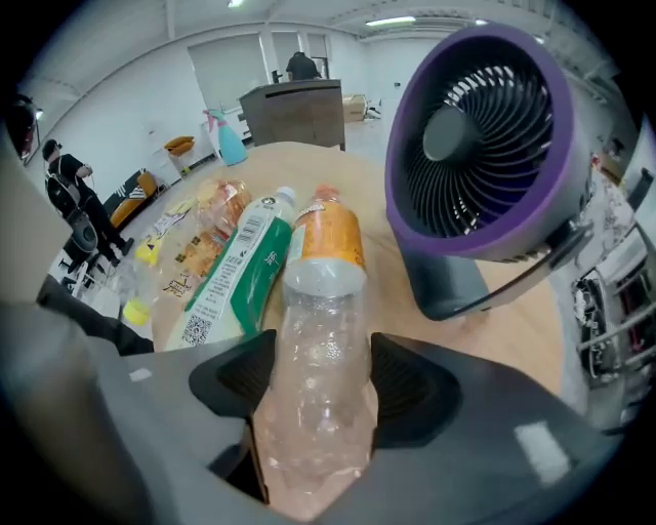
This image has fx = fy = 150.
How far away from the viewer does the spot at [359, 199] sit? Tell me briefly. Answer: Roughly 0.211 m from the viewpoint.
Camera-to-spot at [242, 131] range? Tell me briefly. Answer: 2.286 m or so.
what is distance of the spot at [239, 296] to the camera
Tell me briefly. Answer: 0.098 m or so.
